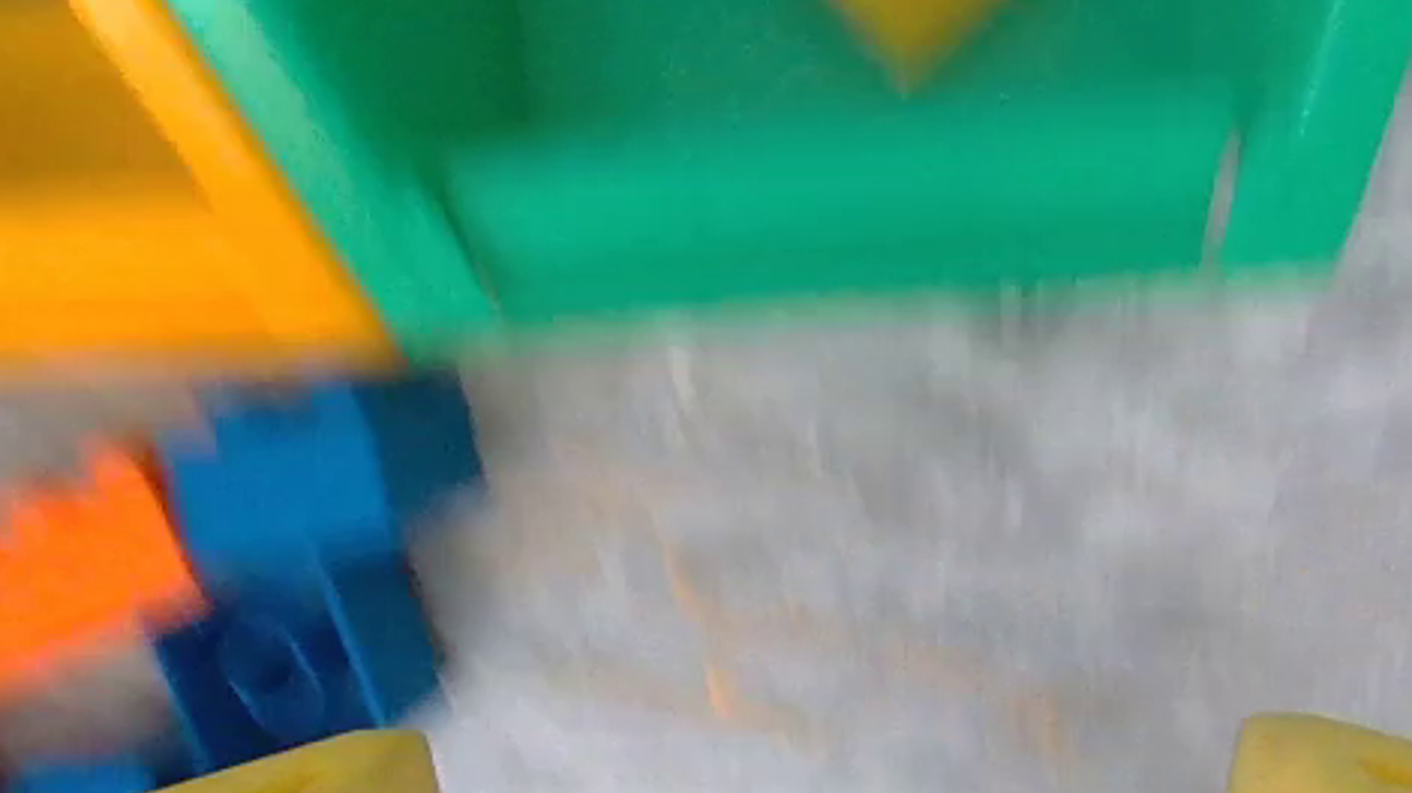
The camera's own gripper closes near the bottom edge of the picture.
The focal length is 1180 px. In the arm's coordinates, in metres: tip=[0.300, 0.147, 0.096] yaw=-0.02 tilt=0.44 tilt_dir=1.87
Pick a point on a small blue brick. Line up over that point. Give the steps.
Small blue brick: pixel (271, 677)
Where the gripper would land: (915, 547)
Error right in the image ≈ -0.096 m
Error up in the image ≈ -0.016 m
Image right, in the arm's axes = (cos(yaw), sin(yaw)) = (cos(-0.02), sin(-0.02)) = (1.000, -0.020)
Image up, in the arm's axes = (-sin(yaw), cos(yaw)) = (0.020, 1.000)
Move = error right * image right + error up * image up = -0.096 * (1.000, -0.020) + (-0.016) * (0.020, 1.000) = (-0.096, -0.014) m
New position = tip + move = (0.300, 0.147) + (-0.096, -0.014) = (0.204, 0.133) m
Length of the move = sqrt((-0.096)^2 + (-0.014)^2) = 0.097 m
Lined up before the move (within 0.02 m)? 0.097 >= 0.02, so no
